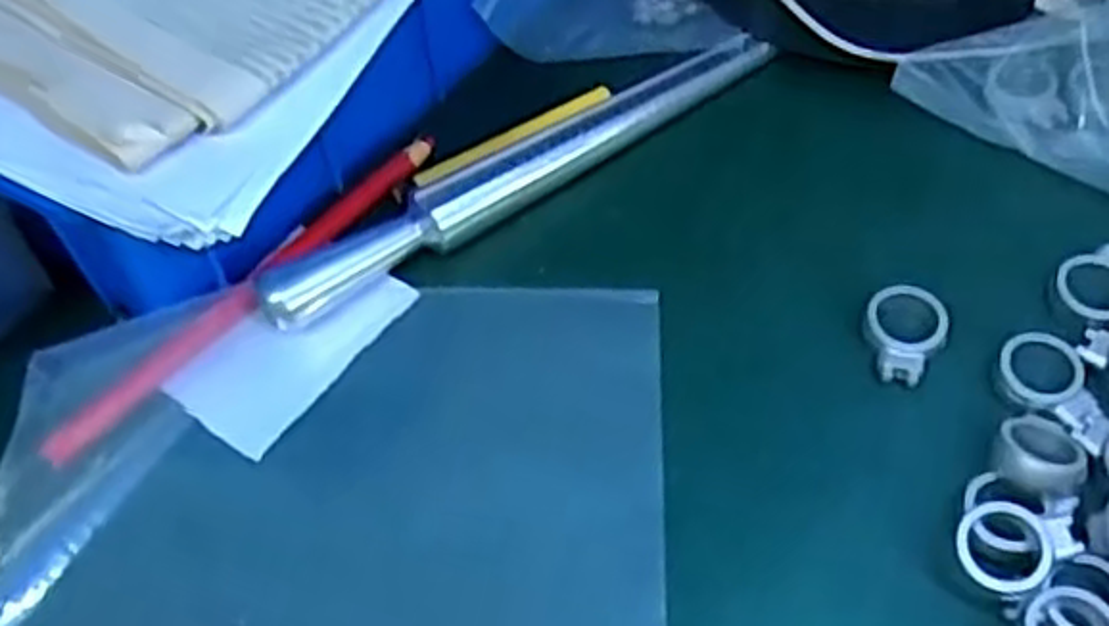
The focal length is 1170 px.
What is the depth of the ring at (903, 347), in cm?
37.5
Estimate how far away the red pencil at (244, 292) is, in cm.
39.7
